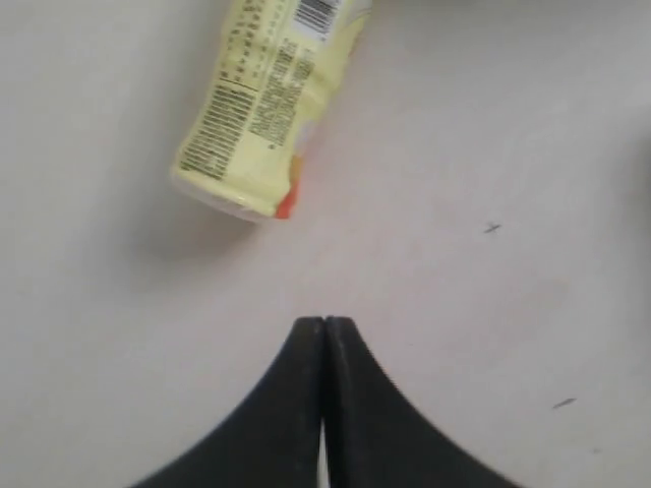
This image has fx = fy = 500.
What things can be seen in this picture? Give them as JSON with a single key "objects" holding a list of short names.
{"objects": ["yellow container with printed label", "white surface", "dark gripper fingers"]}
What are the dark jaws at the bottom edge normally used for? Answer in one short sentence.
They are used for gripping and picking up objects.
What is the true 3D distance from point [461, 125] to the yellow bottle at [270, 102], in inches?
4.7 inches.
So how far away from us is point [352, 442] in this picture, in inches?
2.7 inches.
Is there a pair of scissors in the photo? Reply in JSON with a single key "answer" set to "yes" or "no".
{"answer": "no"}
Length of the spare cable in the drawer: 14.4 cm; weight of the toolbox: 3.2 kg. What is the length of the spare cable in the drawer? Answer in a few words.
14.4 cm
